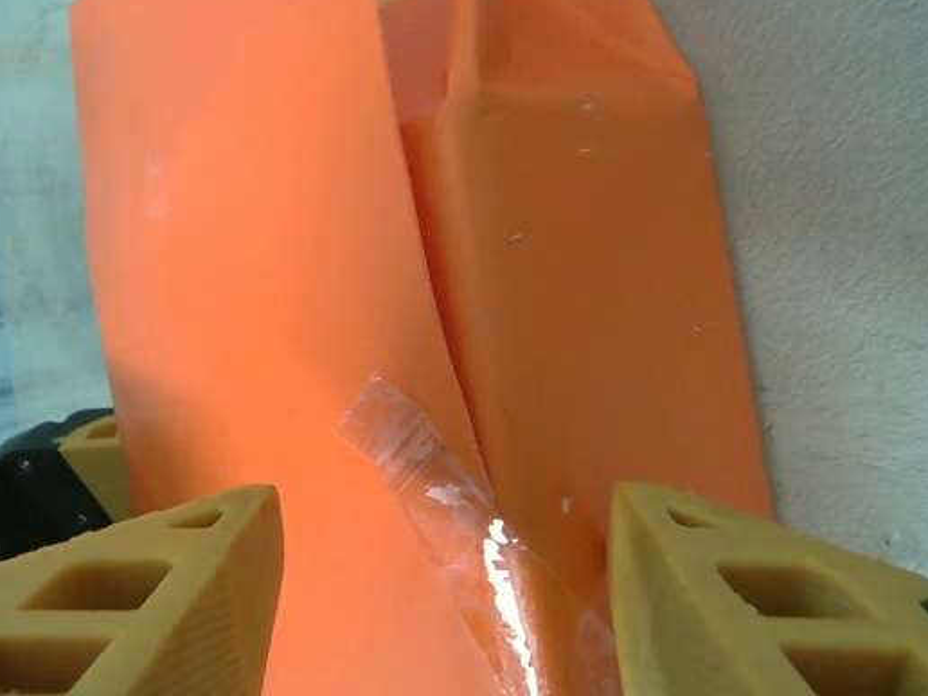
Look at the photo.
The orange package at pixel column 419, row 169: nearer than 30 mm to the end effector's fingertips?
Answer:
nope
